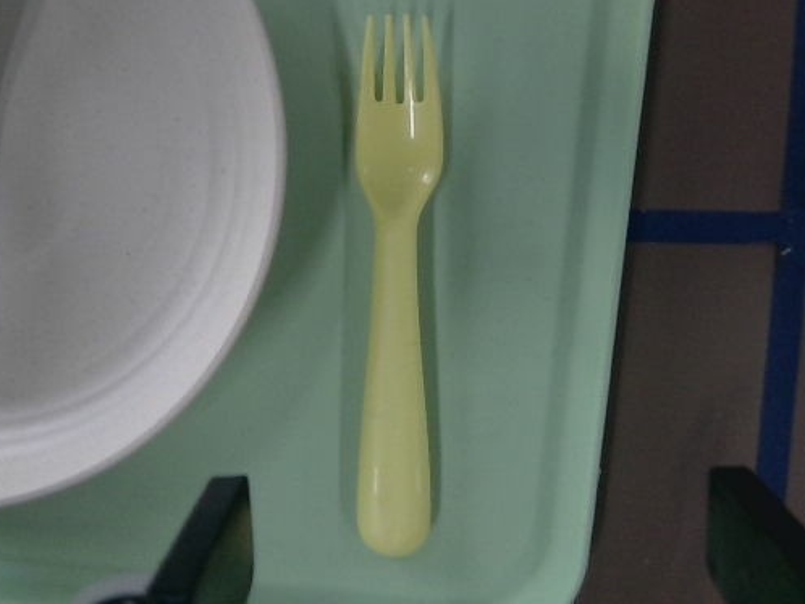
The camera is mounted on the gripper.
1. Where is the plate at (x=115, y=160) left-right relative to the gripper fingers, and how far, in centimetres?
10.1 centimeters left.
2. How far forward, along the gripper's axis, is the plate from the tips of the jaws, in centimetres?
6.5 centimeters.
3. Is moving up or moving down in the wrist cam view what aims the gripper at the plate?
Up.
